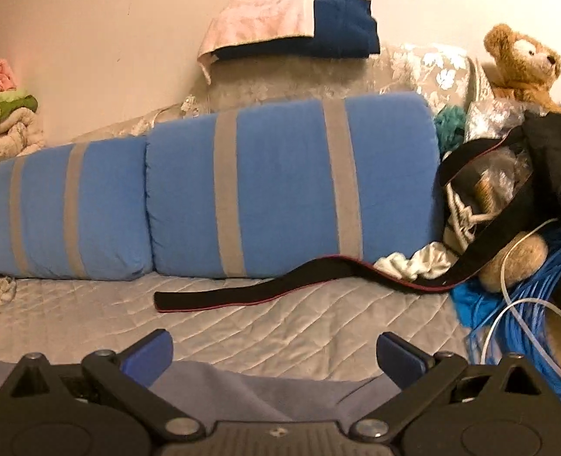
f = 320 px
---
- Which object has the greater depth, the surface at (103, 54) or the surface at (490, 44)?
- When the surface at (103, 54) and the surface at (490, 44) are compared by camera distance, the farther is the surface at (103, 54).
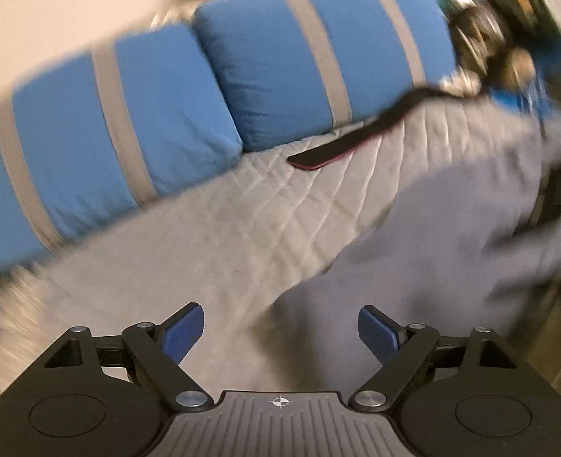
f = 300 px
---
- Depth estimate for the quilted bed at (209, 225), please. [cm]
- The quilted bed at (209, 225) is at a depth of 41.4cm.
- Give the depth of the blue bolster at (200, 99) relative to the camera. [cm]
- The depth at the blue bolster at (200, 99) is 46.8cm.
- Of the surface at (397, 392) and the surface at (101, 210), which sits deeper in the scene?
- Between the surface at (397, 392) and the surface at (101, 210), the object deeper in the scene is the surface at (101, 210).
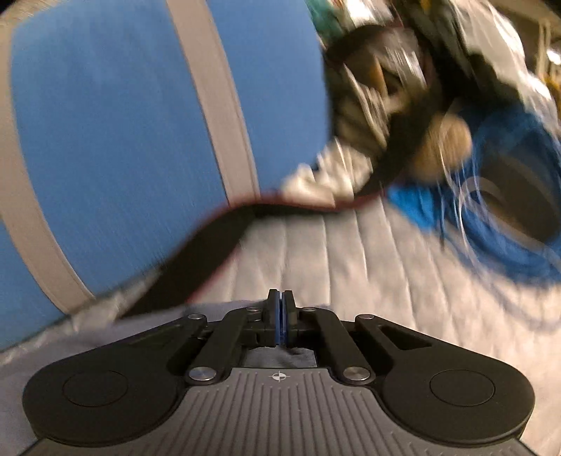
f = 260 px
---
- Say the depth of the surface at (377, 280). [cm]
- The surface at (377, 280) lies at roughly 24.7cm from the camera.
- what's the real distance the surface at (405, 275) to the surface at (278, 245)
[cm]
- The real-world distance between the surface at (405, 275) and the surface at (278, 245) is approximately 13.8cm.
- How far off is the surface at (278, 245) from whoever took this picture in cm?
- From the lens, the surface at (278, 245) is about 26.5cm away.
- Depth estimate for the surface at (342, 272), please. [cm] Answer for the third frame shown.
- The surface at (342, 272) is at a depth of 25.1cm.
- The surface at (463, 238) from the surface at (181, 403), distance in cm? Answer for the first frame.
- From the surface at (463, 238) to the surface at (181, 403) it is 48.4cm.
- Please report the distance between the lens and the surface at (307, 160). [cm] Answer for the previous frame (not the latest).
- The camera is separated from the surface at (307, 160) by 47.7cm.
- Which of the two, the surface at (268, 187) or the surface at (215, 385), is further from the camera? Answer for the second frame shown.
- Of the surface at (268, 187) and the surface at (215, 385), the one sitting further away is the surface at (268, 187).
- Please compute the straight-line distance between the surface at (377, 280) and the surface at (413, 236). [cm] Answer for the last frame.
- The 3D distance between the surface at (377, 280) and the surface at (413, 236) comes to 9.2cm.
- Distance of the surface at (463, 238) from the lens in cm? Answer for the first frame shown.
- The distance from the camera to the surface at (463, 238) is 47.8cm.
